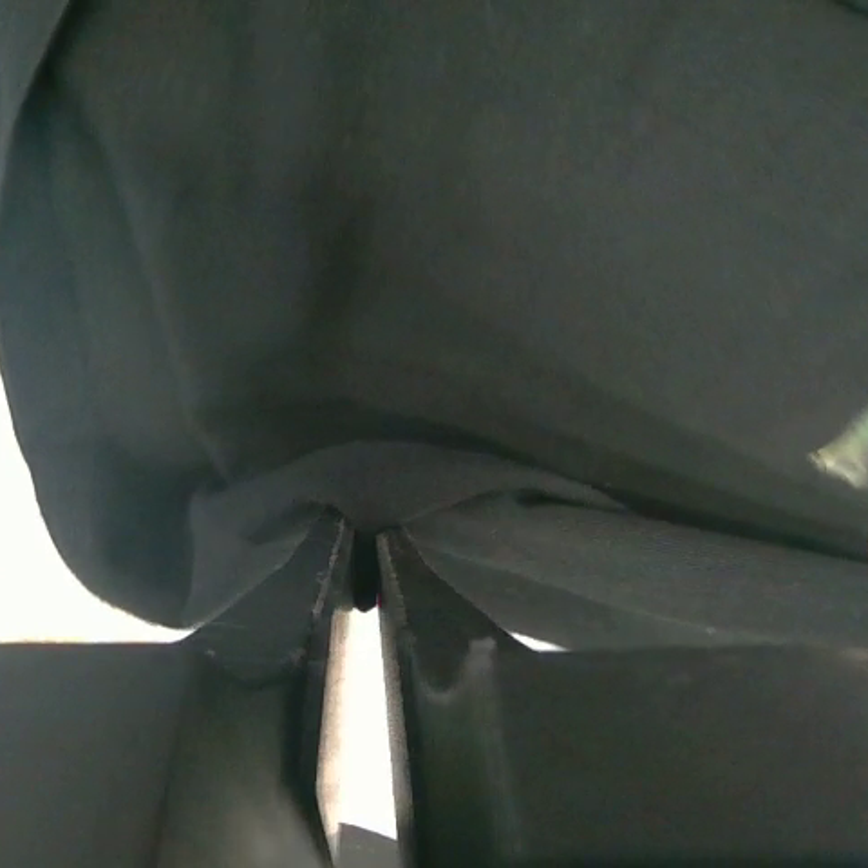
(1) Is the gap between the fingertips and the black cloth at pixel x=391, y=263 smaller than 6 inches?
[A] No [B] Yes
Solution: [B]
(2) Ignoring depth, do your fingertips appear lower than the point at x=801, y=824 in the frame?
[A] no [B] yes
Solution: [A]
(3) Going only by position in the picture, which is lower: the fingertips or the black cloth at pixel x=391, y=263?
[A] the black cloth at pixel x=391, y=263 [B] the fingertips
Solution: [B]
